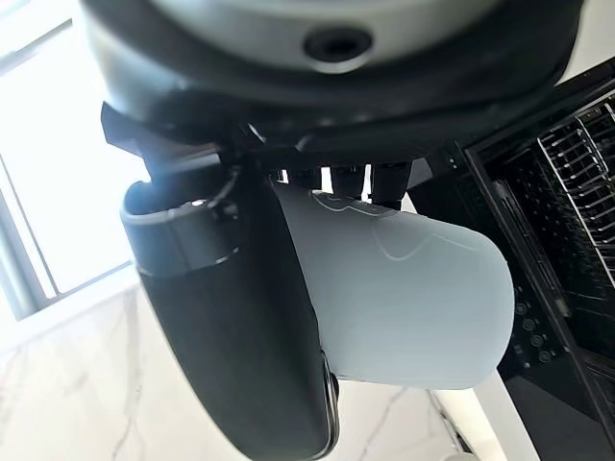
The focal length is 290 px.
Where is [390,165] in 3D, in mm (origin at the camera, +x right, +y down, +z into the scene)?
(35, -31, 118)

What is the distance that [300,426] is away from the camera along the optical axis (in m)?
0.07

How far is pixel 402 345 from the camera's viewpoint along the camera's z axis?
95 millimetres

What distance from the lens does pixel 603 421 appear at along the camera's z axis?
0.35 metres

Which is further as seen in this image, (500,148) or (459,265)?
(500,148)

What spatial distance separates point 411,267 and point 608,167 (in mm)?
439

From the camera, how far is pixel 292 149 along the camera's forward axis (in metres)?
0.06

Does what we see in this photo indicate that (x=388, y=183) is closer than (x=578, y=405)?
Yes

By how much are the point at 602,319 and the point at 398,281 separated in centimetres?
43.7

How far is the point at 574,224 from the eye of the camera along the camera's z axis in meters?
0.36

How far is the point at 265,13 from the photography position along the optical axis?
0.129 ft

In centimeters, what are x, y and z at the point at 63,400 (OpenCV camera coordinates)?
(-76.0, 50.1, 89.7)

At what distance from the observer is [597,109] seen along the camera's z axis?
0.35m

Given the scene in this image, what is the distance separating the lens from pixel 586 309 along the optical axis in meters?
0.36

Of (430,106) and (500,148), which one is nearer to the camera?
(430,106)

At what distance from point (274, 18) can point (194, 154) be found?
0.084 feet

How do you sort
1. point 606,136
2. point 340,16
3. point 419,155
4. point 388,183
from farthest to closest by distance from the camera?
point 606,136 > point 388,183 > point 419,155 > point 340,16

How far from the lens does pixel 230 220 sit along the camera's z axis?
0.175 feet

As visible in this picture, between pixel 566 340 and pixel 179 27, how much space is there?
48.8 cm

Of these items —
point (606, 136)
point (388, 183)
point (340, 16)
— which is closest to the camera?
point (340, 16)

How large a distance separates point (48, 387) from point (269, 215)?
4.120 ft

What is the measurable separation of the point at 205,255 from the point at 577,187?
480mm

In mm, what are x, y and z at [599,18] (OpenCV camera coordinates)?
(382, -291, 356)
